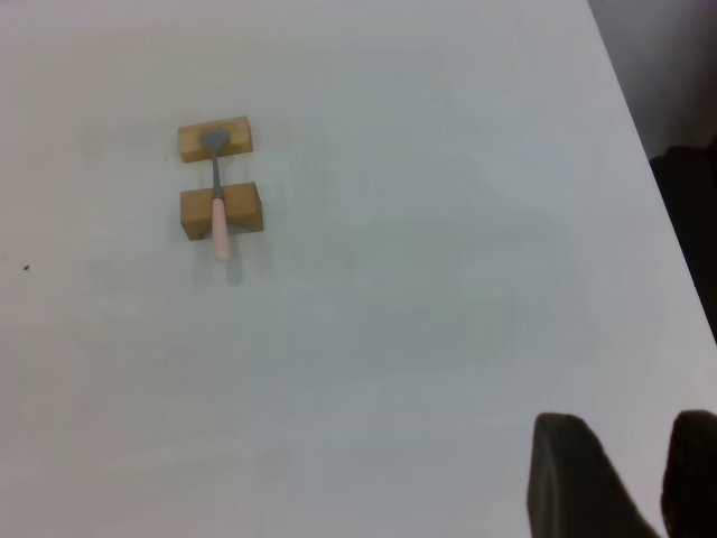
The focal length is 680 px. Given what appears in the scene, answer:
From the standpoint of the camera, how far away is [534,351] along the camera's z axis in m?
0.50

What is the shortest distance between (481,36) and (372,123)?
151mm

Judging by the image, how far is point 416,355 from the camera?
502 mm

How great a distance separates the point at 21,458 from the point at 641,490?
1.364 ft

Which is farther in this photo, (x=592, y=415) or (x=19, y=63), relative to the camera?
(x=19, y=63)

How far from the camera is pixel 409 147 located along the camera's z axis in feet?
1.96

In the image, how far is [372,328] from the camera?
513 millimetres

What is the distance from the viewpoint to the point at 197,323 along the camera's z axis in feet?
1.70

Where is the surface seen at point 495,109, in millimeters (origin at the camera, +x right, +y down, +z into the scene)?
(129, -149, 616)

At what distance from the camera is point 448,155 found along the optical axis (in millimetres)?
591

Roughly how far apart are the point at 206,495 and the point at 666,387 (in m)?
0.33

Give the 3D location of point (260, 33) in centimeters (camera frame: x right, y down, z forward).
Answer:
(-9.0, -23.6, 66.8)

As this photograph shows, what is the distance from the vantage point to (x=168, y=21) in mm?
678

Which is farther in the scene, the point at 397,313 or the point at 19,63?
the point at 19,63

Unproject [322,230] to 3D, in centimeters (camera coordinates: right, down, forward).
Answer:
(-2.5, -3.6, 55.6)

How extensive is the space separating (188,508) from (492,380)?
226mm

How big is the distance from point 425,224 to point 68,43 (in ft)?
1.30

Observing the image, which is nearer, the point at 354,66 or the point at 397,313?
the point at 397,313

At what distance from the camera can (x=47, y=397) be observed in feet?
1.61

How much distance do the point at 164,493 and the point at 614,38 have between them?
88.6 centimetres

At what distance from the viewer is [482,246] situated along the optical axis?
0.55 meters
